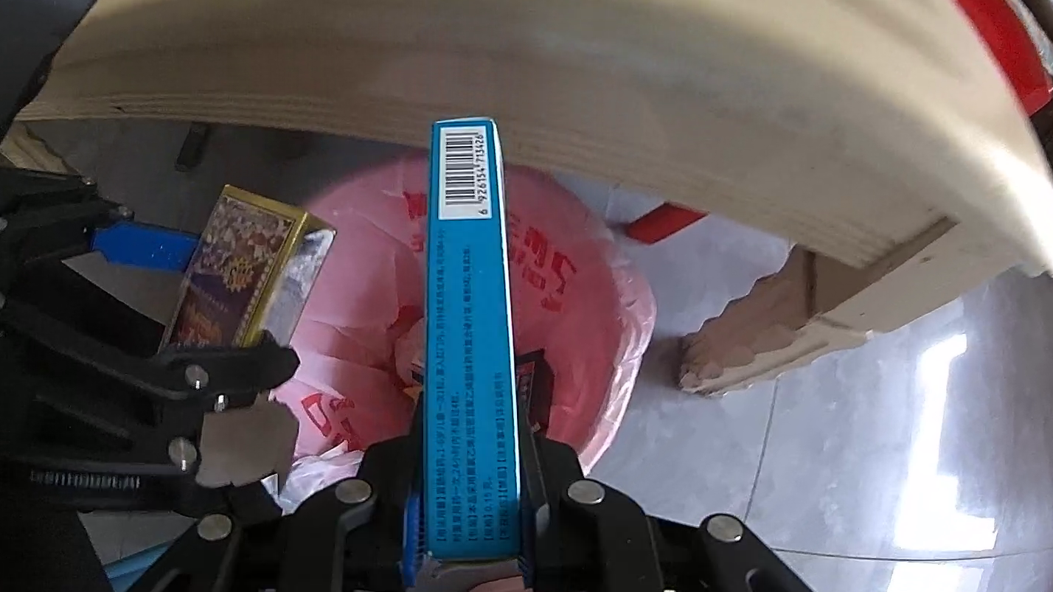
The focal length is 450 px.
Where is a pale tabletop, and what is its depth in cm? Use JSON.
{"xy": [475, 15], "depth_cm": 11.7}
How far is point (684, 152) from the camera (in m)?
0.155
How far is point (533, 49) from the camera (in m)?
0.122
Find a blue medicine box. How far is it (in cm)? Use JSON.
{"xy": [468, 326], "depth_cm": 9.7}
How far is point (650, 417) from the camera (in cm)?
49.5
